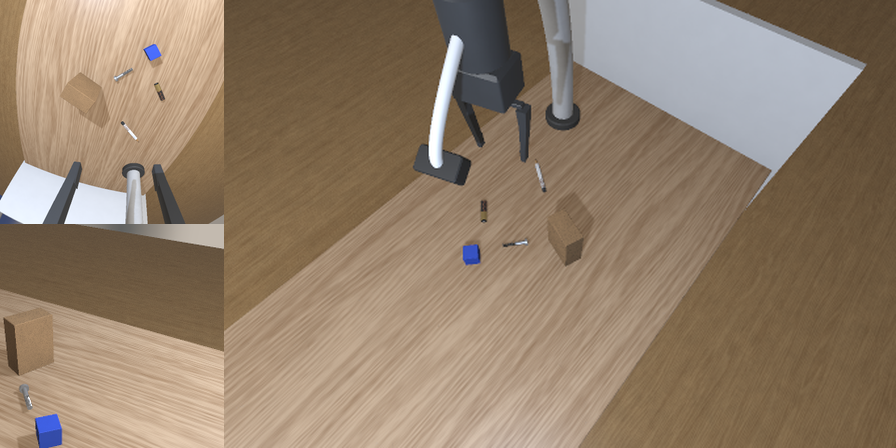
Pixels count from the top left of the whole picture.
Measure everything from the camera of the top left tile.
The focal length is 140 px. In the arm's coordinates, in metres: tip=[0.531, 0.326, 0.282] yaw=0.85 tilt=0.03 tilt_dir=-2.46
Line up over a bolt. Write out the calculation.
Bolt: pixel (122, 75)
Spot straight below the gripper: (122, 79)
Offset right in the image ≈ 0.000 m
Offset up in the image ≈ 0.014 m
Image right, in the arm's axes = (cos(yaw), sin(yaw)) = (cos(0.85), sin(0.85)) = (0.660, 0.751)
Image up, in the arm's axes = (-sin(yaw), cos(yaw)) = (-0.751, 0.660)
Move = offset right × image right + offset up × image up = 0.000 × (0.660, 0.751) + 0.014 × (-0.751, 0.660) = (-0.011, 0.009) m
Target = tip + move = (0.531, 0.326) + (-0.011, 0.009) = (0.520, 0.335) m
Length of the move = √((-0.011)² + 0.009²) = 0.014 m
Lined up to begin with (within 0.02 m)? 0.014 < 0.02, so yes
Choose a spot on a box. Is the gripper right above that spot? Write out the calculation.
Box: pixel (81, 92)
Spot straight below the gripper: (122, 79)
Offset right in the image ≈ -0.084 m
Offset up in the image ≈ -0.003 m
Image right, in the arm's axes = (cos(yaw), sin(yaw)) = (cos(0.85), sin(0.85)) = (0.660, 0.751)
Image up, in the arm's axes = (-sin(yaw), cos(yaw)) = (-0.751, 0.660)
Move = offset right × image right + offset up × image up = -0.084 × (0.660, 0.751) + (-0.003) × (-0.751, 0.660) = (-0.053, -0.065) m
Target = tip + move = (0.531, 0.326) + (-0.053, -0.065) = (0.478, 0.261) m
Length of the move = √((-0.053)² + (-0.065)²) = 0.084 m
Lined up (within 0.02 m)? 0.084 ≥ 0.02, so no
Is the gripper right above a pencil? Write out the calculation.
Pencil: pixel (129, 131)
Spot straight below the gripper: (122, 79)
Offset right in the image ≈ 0.027 m
Offset up in the image ≈ -0.160 m
Image right, in the arm's axes = (cos(yaw), sin(yaw)) = (cos(0.85), sin(0.85)) = (0.660, 0.751)
Image up, in the arm's axes = (-sin(yaw), cos(yaw)) = (-0.751, 0.660)
Move = offset right × image right + offset up × image up = 0.027 × (0.660, 0.751) + (-0.160) × (-0.751, 0.660) = (0.138, -0.085) m
Target = tip + move = (0.531, 0.326) + (0.138, -0.085) = (0.669, 0.241) m
Length of the move = √(0.138² + (-0.085)²) = 0.162 m
Lined up (within 0.02 m)? 0.162 ≥ 0.02, so no
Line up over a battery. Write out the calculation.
Battery: pixel (159, 91)
Spot straight below the gripper: (122, 79)
Offset right in the image ≈ 0.100 m
Offset up in the image ≈ -0.025 m
Image right, in the arm's axes = (cos(yaw), sin(yaw)) = (cos(0.85), sin(0.85)) = (0.660, 0.751)
Image up, in the arm's axes = (-sin(yaw), cos(yaw)) = (-0.751, 0.660)
Move = offset right × image right + offset up × image up = 0.100 × (0.660, 0.751) + (-0.025) × (-0.751, 0.660) = (0.085, 0.059) m
Target = tip + move = (0.531, 0.326) + (0.085, 0.059) = (0.616, 0.385) m
Length of the move = √(0.085² + 0.059²) = 0.103 m
Lined up to begin with (within 0.02 m)? 0.103 ≥ 0.02, so no
